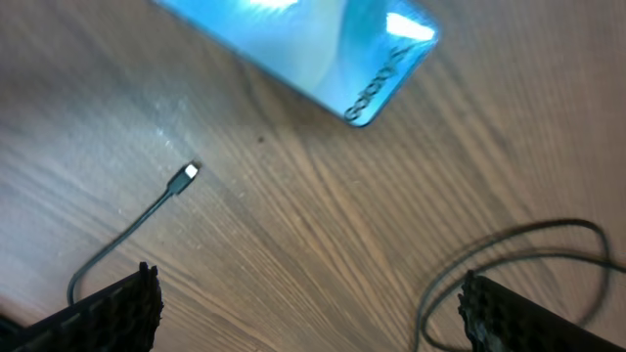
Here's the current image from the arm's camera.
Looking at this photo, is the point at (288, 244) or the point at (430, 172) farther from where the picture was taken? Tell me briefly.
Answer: The point at (288, 244), by depth.
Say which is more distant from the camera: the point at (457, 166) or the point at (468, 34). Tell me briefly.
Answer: The point at (457, 166), I'd say.
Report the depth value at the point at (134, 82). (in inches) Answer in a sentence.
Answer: I'd estimate 8.0 inches.
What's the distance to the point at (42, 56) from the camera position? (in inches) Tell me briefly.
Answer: About 7.7 inches.
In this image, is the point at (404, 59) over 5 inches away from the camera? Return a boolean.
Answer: true
